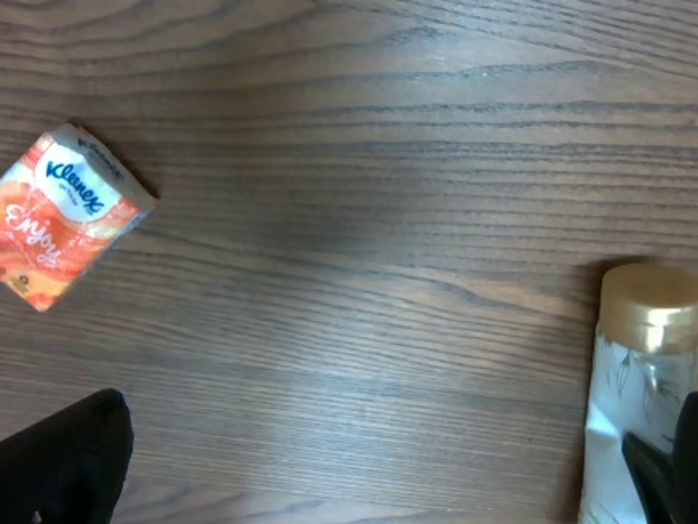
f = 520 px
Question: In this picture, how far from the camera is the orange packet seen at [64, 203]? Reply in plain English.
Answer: Depth: 230 mm.

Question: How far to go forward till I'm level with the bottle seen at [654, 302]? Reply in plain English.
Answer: Approximately 147 mm.

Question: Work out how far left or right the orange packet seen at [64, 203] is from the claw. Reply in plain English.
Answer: Approximately 147 mm to the left.

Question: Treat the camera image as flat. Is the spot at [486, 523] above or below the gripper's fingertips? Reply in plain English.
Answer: In the camera image, the spot at [486, 523] is below the gripper's fingertips.

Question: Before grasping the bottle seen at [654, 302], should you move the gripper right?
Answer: yep

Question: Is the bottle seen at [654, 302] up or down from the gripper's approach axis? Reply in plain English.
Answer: It's down.

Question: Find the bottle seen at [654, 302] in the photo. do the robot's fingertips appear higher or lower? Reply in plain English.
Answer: In the photo, the robot's fingertips appear lower than the bottle seen at [654, 302].

